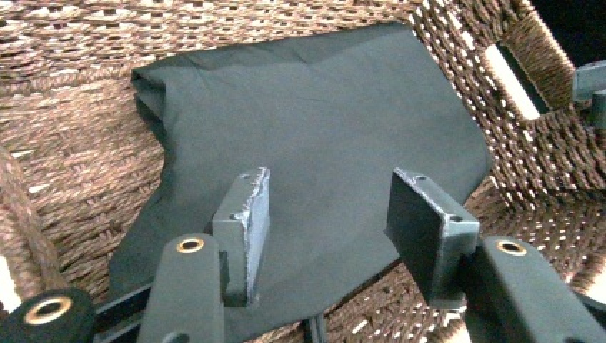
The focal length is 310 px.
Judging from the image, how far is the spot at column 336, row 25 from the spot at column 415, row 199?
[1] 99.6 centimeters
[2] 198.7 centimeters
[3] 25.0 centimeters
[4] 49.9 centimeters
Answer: [3] 25.0 centimeters
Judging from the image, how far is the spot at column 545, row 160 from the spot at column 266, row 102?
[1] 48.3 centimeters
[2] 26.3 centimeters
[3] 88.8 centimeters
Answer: [2] 26.3 centimeters
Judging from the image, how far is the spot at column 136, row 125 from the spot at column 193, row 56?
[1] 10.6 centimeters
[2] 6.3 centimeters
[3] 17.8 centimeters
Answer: [2] 6.3 centimeters
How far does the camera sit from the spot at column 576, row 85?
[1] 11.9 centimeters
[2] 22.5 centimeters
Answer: [2] 22.5 centimeters
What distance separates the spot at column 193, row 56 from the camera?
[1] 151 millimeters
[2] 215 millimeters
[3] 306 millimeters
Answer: [2] 215 millimeters
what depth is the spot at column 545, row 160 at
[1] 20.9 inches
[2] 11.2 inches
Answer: [2] 11.2 inches
